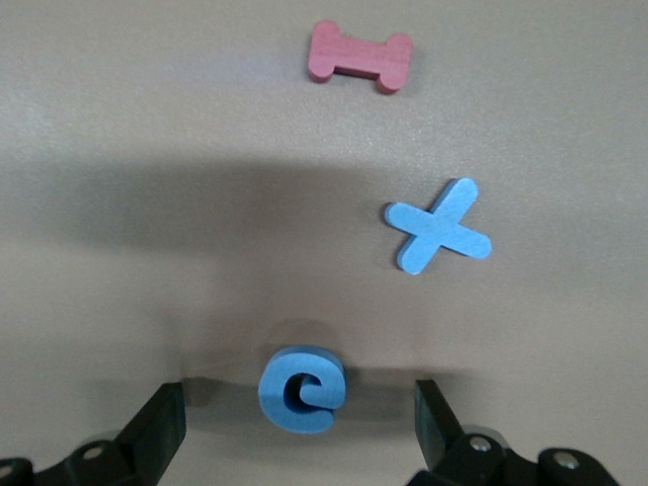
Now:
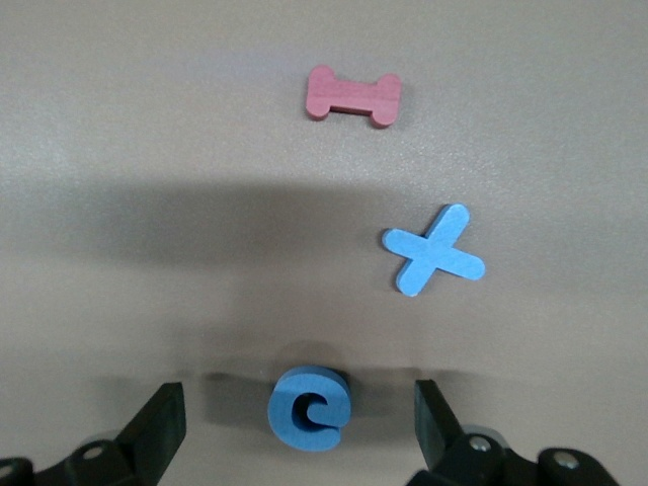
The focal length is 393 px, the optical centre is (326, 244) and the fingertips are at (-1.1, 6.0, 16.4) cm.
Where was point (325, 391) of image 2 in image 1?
[319, 372]
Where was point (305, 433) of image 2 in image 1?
[297, 415]
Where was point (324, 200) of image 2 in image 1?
[324, 171]
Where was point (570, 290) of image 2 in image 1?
[576, 272]
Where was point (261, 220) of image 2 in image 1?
[257, 191]
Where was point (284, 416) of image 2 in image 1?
[275, 397]
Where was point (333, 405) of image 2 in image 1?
[327, 386]
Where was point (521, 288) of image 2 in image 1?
[527, 269]
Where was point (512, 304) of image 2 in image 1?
[517, 285]
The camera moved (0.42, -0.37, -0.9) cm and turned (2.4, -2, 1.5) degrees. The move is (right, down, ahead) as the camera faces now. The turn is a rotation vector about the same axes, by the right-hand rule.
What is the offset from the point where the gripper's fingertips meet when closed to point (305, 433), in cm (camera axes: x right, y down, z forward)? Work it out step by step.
In image 1: (297, 415)
Lens distortion: small
Without the rotation = (297, 415) rotated by (-2.4, 2, -1.5) degrees = (315, 435)
Disparity in x = 315 - 305 = 10 px
Pixels from centre = 315 - 326 = -11 px
Depth = (focal length * move right - pixels from centre * move ahead) / disparity = (393 * 0.42 - (-11) * (-0.9)) / 10 = (165.06 - 9.9) / 10 = 155.16 / 10 = 15.5 cm
Right of the camera = (x - centre x) * depth / focal length = (305 - 326) * 15.5 / 393 = -0.8 cm
Down from the camera = (y - centre y) * depth / focal length = (433 - 244) * 15.5 / 393 = 7.5 cm
From the fingertips = (right, down, depth) - fingertips = (-0.8, 7.5, 15.5) - (-1.1, 6.0, 16.4) = (0.3, 1.5, -0.9) cm
Would the fingertips close on that exact spot? maybe
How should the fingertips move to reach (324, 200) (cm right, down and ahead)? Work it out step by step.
In image 1: (324, 171)
Lens distortion: small
Without the rotation = (324, 171) rotated by (-2.4, 2, -1.5) degrees = (336, 188)
Disparity in x = 336 - 324 = 12 px
Pixels from centre = 336 - 326 = 10 px
Depth = (focal length * move right - pixels from centre * move ahead) / disparity = (393 * 0.42 - 10 * (-0.9)) / 12 = (165.06 - (-9)) / 12 = 174.06 / 12 = 14.5 cm
Right of the camera = (x - centre x) * depth / focal length = (324 - 326) * 14.5 / 393 = -0.1 cm
Down from the camera = (y - centre y) * depth / focal length = (200 - 244) * 14.5 / 393 = -1.6 cm
From the fingertips = (right, down, depth) - fingertips = (-0.1, -1.6, 14.5) - (-1.1, 6.0, 16.4) = (1.0, -7.6, -1.9) cm
Would the fingertips close on that exact spot? no
